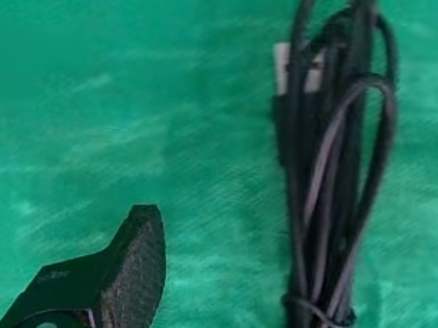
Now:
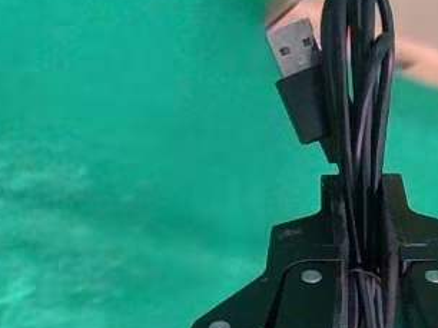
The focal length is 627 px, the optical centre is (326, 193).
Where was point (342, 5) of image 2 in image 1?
moved
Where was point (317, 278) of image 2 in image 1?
on the gripper
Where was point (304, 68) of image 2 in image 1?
moved
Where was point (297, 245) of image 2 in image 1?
on the gripper
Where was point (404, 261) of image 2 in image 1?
on the gripper
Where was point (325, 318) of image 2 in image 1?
on the gripper
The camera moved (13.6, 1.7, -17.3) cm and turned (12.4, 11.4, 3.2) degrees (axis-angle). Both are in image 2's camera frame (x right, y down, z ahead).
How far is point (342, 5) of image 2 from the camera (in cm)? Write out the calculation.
Match in image 1: it moved, so can't triangulate
Depth by eye: about 14.1 cm
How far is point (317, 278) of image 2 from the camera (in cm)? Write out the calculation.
Match in image 1: it moves with the camera, so can't triangulate
Depth by eye: about 11.4 cm
